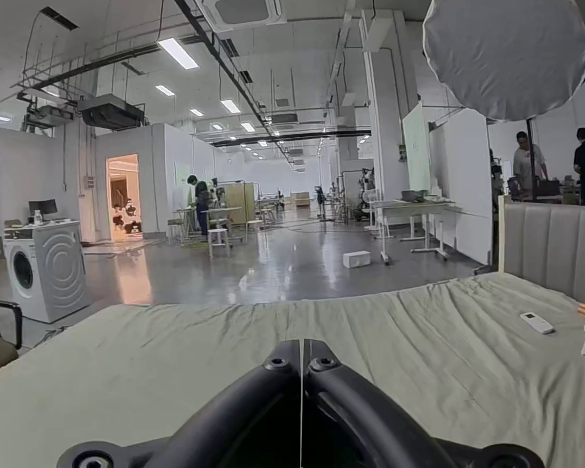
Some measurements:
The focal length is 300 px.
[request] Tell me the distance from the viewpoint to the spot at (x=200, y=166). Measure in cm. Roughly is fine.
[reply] Close to 768 cm.
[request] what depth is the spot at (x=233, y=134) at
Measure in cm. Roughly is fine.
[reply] Maybe 780 cm.
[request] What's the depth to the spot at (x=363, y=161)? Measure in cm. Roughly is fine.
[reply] 742 cm from the camera.
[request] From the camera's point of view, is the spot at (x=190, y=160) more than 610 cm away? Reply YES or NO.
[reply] YES.
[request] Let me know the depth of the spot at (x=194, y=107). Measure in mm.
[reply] The spot at (x=194, y=107) sits about 7597 mm away.
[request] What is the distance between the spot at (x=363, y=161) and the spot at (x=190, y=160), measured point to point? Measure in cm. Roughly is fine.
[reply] They're about 461 cm apart.
